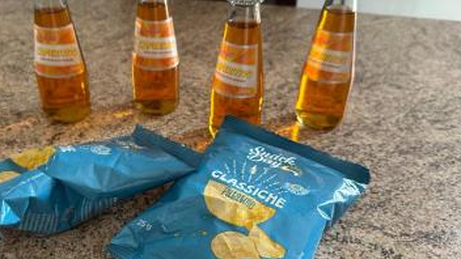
The span of the bottle label at (236, 71) from edge to edge is 4.6 cm.
From the lens, the crinkled blue snack bag at (242, 228) is about 48.3 cm away.
Judging by eye, the bottle label at (236, 71) is 59.1 cm from the camera.
